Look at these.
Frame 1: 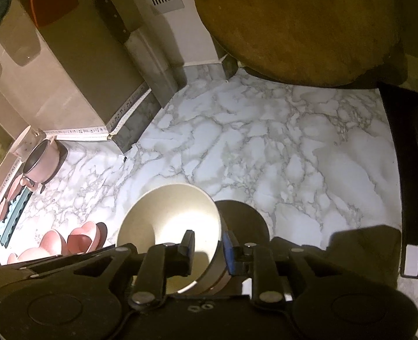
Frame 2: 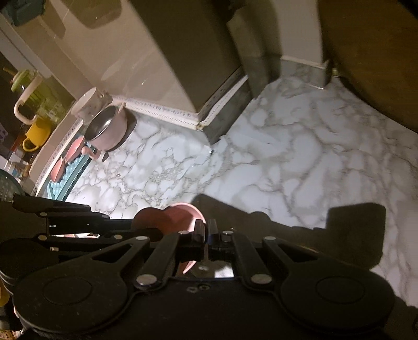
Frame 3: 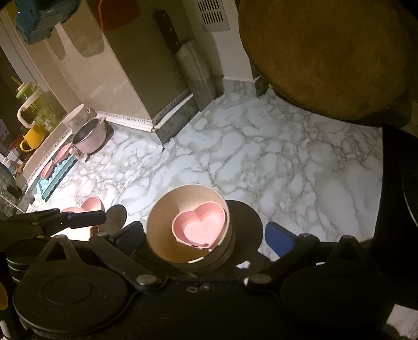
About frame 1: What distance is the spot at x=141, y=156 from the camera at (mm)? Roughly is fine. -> 411 millimetres.
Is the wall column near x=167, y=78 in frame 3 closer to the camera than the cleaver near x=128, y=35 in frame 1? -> No.
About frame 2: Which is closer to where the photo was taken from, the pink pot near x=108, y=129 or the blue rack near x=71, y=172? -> The pink pot.
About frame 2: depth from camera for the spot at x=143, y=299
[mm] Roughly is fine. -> 47 millimetres.
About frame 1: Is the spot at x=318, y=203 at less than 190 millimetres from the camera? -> No.
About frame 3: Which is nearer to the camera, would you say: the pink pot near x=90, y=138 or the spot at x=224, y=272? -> The spot at x=224, y=272.
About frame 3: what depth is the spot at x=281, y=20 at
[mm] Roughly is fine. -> 264 millimetres.
